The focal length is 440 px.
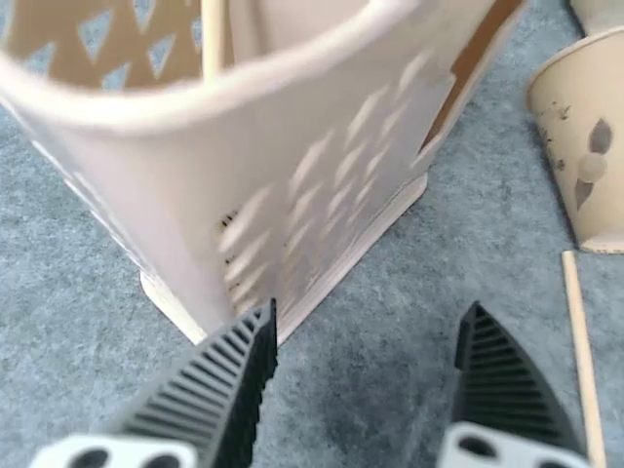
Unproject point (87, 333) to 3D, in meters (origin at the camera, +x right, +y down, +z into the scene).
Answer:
(-0.076, 0.037, 0.158)

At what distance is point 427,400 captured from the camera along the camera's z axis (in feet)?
0.564

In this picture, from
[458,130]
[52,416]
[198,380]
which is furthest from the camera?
[458,130]

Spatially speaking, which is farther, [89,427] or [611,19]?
[611,19]

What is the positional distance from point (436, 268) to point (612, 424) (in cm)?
9.2

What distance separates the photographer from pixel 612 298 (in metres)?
0.199

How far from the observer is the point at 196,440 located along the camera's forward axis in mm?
77

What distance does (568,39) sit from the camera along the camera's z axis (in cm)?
26.1

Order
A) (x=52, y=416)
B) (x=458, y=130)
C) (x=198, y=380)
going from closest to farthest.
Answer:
1. (x=198, y=380)
2. (x=52, y=416)
3. (x=458, y=130)

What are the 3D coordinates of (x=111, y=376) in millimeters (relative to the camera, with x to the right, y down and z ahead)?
(-66, 51, 155)

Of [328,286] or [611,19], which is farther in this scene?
[611,19]

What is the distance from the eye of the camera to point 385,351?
177 millimetres

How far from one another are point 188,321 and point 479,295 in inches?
4.78

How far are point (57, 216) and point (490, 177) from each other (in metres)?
0.192

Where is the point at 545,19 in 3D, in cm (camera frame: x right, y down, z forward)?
(14.6, -12.5, 26.5)

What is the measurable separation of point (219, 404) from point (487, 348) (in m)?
0.060

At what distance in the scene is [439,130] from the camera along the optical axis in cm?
16.3

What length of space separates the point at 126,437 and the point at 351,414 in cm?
10.7

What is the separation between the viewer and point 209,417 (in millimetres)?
82

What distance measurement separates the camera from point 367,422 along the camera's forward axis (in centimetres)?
16.6

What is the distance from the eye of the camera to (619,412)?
179 millimetres
